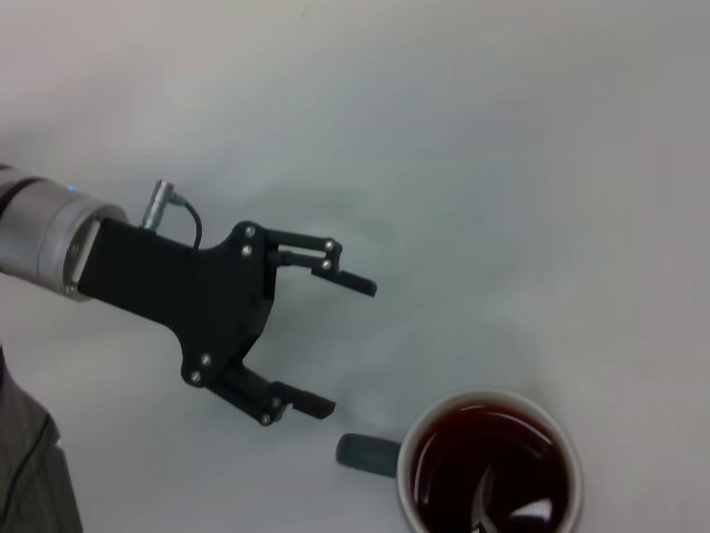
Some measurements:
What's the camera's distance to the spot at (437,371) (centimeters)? 40.4 centimeters.
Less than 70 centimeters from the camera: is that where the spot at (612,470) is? Yes.
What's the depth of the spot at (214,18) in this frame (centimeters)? 53.6 centimeters.
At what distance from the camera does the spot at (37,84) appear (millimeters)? 542 millimeters.
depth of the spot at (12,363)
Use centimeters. 45.6 centimeters.
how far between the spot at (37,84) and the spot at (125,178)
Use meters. 0.128 meters.
